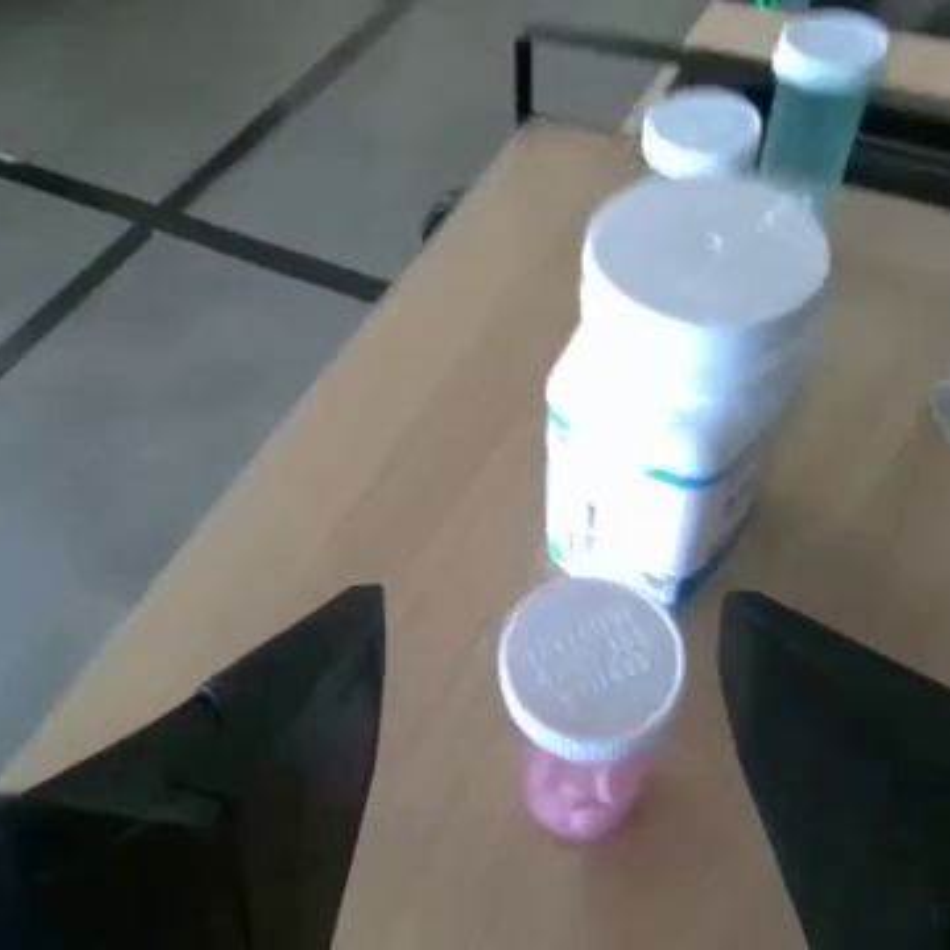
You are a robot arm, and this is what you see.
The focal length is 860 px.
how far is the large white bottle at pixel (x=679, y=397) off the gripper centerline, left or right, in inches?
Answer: 0.8 right
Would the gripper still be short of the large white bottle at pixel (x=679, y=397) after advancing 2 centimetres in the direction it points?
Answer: Yes.
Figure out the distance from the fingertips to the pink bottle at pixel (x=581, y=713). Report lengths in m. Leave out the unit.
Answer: 0.014
